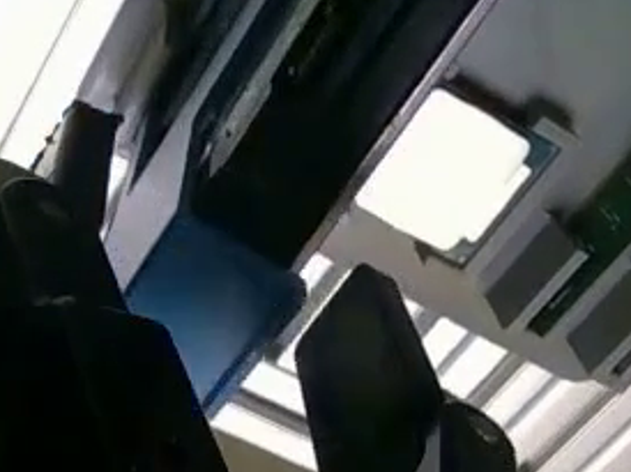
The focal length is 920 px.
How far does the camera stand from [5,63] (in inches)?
10.68

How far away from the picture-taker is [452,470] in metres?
0.112

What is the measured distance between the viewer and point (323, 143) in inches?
4.72

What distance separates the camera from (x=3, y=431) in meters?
0.088

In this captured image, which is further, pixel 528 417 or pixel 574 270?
pixel 528 417

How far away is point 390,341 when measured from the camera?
0.141 metres

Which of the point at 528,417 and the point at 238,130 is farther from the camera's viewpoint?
the point at 528,417

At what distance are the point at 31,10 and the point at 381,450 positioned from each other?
0.190m

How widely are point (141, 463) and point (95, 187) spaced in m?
0.060

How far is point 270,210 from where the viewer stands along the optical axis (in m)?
0.123

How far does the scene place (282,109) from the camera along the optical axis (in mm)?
118

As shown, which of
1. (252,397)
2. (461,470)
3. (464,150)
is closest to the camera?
(461,470)

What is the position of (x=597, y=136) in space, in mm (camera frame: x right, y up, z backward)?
(83, 29, -287)

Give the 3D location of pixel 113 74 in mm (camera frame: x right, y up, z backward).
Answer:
(-58, 47, -261)

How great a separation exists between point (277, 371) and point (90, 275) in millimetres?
240

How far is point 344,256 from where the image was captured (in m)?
0.302

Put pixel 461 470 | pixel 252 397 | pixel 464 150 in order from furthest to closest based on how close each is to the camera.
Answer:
pixel 252 397 > pixel 464 150 > pixel 461 470

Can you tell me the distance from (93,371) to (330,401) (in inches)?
2.55

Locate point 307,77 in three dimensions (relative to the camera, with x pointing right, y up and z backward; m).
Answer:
(-0.001, 0.020, -0.116)

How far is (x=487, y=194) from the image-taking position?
286mm

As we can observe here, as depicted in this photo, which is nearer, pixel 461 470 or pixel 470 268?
pixel 461 470

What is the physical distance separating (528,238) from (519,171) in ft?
0.086

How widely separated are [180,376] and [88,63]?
0.657 feet
